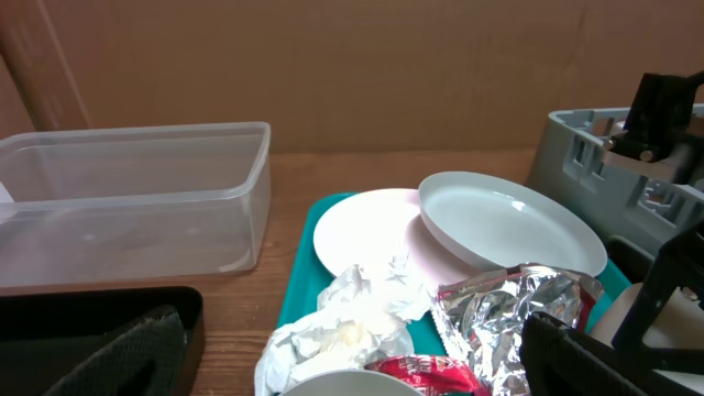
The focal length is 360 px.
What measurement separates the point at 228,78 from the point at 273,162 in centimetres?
15.3

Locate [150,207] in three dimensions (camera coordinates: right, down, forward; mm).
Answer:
(-171, 7, 299)

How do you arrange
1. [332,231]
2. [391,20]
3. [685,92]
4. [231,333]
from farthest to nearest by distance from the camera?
1. [391,20]
2. [332,231]
3. [231,333]
4. [685,92]

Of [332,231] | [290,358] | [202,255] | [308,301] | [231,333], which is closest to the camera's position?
[290,358]

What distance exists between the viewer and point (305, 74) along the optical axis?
571 mm

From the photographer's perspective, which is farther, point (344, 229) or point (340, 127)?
point (340, 127)

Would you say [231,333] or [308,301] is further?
[308,301]

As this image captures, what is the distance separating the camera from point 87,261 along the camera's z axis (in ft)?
1.118

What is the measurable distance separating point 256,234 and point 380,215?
146mm

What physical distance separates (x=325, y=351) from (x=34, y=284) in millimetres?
324

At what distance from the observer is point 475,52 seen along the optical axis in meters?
0.548

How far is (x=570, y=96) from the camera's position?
581 millimetres

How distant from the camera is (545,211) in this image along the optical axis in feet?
1.341

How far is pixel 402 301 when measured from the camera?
9.60 inches

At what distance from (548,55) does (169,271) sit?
60.0 centimetres

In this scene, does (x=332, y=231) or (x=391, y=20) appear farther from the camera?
(x=391, y=20)

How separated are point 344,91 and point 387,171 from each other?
0.492 ft

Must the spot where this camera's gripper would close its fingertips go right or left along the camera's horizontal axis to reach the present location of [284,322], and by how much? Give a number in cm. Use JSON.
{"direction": "left", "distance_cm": 5.5}

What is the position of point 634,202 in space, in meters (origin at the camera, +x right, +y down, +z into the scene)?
(0.267, 0.004, 0.337)

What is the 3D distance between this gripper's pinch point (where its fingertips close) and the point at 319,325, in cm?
16.5

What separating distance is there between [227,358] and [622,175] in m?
0.397

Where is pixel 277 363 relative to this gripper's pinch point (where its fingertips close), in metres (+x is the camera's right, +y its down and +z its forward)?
(-0.049, 0.074, 0.138)

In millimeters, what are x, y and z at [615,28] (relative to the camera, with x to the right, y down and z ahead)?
(392, -256, 530)

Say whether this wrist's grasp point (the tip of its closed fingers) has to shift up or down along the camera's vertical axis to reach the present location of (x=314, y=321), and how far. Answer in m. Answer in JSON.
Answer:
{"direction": "down", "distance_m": 0.054}

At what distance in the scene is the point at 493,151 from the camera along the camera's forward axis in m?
0.614

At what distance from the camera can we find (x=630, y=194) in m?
0.338

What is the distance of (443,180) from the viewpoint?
417 mm
